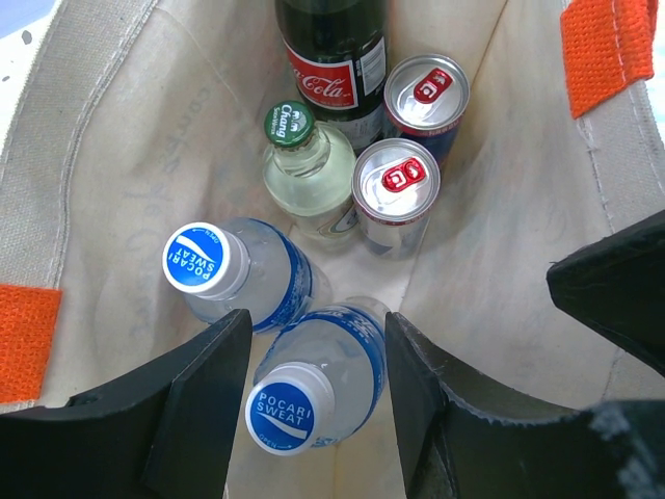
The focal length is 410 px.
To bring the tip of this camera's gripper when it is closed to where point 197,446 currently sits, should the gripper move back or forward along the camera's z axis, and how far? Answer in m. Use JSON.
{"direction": "back", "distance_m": 0.057}

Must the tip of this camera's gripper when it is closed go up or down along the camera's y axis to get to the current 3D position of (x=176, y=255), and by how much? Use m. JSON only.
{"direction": "up", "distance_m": 0.023}

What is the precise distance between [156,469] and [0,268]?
10.2cm

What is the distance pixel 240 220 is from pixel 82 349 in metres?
0.092

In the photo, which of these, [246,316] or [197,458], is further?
[246,316]

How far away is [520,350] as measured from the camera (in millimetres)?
190

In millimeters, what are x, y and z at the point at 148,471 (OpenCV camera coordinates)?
(-32, 37, 67)

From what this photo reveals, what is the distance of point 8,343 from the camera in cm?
13.0

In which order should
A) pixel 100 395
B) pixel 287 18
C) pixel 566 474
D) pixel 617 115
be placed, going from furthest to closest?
pixel 287 18 → pixel 617 115 → pixel 100 395 → pixel 566 474

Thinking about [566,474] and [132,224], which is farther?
[132,224]

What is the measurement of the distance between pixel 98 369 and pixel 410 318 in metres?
0.234

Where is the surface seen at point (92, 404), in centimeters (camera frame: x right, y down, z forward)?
(-4.1, 2.5, 6.7)

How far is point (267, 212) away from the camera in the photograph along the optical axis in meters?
0.321

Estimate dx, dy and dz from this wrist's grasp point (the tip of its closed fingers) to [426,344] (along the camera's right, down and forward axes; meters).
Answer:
(0.032, 0.000, -0.039)

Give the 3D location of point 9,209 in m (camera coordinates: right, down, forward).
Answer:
(-0.107, -0.014, 0.131)

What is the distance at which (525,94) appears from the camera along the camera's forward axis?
0.201 m

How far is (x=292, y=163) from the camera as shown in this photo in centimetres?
23.0

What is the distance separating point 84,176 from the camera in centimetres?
15.7

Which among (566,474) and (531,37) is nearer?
(566,474)

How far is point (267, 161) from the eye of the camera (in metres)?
0.254

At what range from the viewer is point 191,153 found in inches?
8.72

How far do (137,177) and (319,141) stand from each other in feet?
0.317

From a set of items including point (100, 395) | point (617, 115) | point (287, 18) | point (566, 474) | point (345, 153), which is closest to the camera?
point (566, 474)

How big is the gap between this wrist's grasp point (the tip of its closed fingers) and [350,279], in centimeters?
21.1

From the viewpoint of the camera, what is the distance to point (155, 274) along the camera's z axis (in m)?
0.200

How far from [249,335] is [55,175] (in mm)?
91

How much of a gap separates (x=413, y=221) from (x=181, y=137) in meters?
0.134
